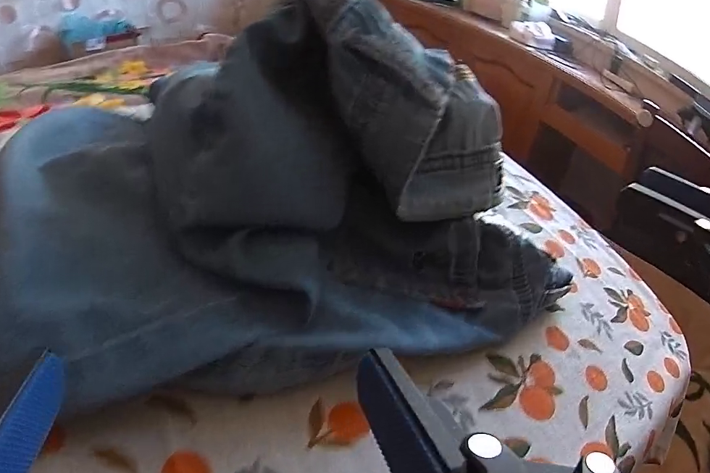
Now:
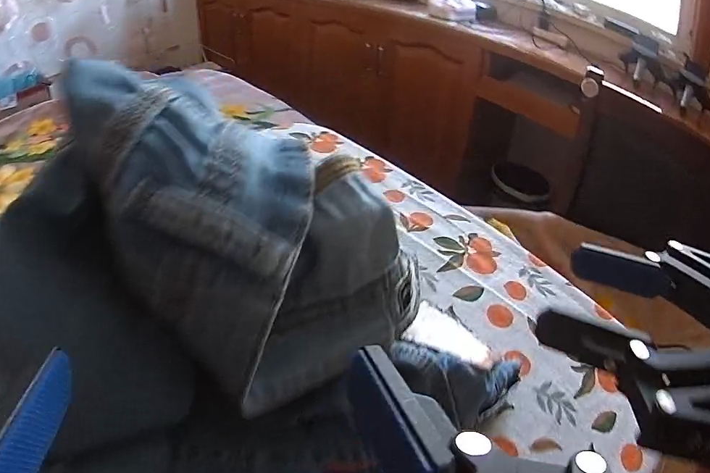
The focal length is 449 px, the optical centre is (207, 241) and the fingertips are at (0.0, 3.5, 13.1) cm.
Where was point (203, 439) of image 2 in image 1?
[339, 257]
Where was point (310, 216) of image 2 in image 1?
[451, 85]
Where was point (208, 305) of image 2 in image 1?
[388, 116]
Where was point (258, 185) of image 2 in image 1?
[421, 57]
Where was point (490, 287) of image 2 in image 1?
[547, 229]
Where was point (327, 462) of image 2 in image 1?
[433, 297]
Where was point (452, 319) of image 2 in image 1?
[520, 231]
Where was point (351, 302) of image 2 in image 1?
[467, 160]
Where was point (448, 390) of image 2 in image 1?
[523, 262]
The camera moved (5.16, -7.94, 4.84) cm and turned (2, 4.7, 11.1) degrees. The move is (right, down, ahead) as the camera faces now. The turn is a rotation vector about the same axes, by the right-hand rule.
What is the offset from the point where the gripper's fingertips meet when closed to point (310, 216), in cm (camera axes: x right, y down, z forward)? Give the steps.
Match in image 1: (451, 85)
Lens distortion: too large to triangulate
Depth: about 13.9 cm
Right of the camera = (x - centre x) * depth / focal length = (310 - 207) * 13.9 / 449 = 3.2 cm
Down from the camera = (y - centre y) * depth / focal length = (216 - 241) * 13.9 / 449 = -0.8 cm
Offset = (right, down, depth) - fingertips = (3.2, -0.8, 13.9) - (0.0, 3.5, 13.1) = (3.2, -4.3, 0.8) cm
Between the fingers? no
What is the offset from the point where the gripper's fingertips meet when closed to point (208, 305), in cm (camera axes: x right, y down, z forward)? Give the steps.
Match in image 1: (388, 116)
Lens distortion: too large to triangulate
Depth: about 13.3 cm
Right of the camera = (x - centre x) * depth / focal length = (208 - 207) * 13.3 / 449 = 0.0 cm
Down from the camera = (y - centre y) * depth / focal length = (305 - 241) * 13.3 / 449 = 1.9 cm
Offset = (right, down, depth) - fingertips = (0.0, 1.9, 13.3) - (0.0, 3.5, 13.1) = (0.0, -1.6, 0.2) cm
Between the fingers? maybe
